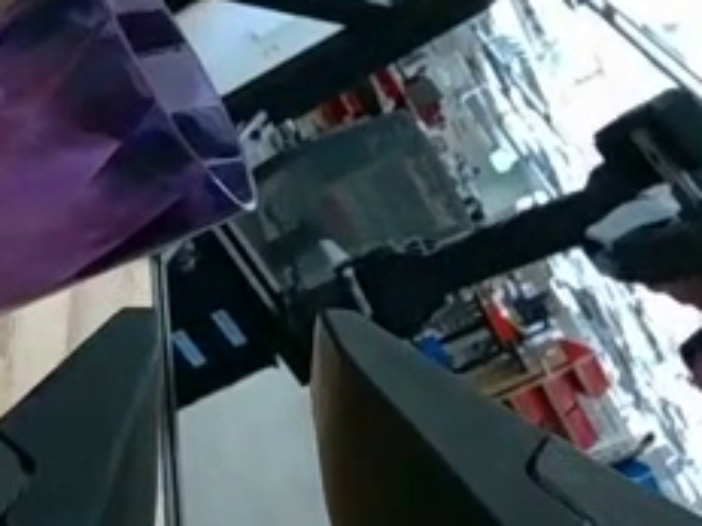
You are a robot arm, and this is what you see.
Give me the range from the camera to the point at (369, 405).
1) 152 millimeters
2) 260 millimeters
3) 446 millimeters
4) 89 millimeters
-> 4
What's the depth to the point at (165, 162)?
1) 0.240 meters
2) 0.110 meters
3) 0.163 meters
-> 1
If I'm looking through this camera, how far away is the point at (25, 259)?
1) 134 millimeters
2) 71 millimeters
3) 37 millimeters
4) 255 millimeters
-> 4
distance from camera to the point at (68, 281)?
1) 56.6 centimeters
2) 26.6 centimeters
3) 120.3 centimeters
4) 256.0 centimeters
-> 2
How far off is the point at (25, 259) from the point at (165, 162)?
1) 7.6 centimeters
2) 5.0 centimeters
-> 2
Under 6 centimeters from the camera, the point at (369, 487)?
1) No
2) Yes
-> 1
